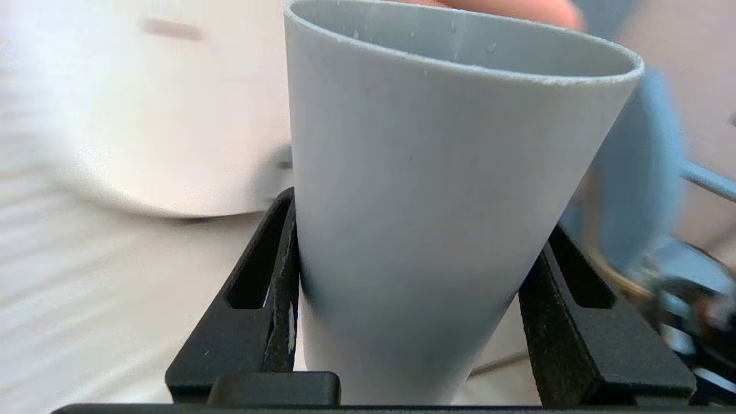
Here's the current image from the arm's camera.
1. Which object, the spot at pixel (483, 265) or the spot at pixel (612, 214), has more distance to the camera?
That's the spot at pixel (612, 214).
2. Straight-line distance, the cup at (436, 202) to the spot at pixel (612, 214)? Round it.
My estimate is 74 centimeters.
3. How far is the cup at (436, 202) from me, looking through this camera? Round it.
Close to 6 centimeters.
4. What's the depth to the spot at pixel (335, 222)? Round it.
Roughly 7 centimeters.
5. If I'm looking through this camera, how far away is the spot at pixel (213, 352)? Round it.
Roughly 7 centimeters from the viewpoint.
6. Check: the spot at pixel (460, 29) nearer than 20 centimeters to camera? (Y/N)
Y
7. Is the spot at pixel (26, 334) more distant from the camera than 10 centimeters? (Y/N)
Y
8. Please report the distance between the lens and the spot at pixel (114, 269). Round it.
The camera is 23 centimeters from the spot at pixel (114, 269).
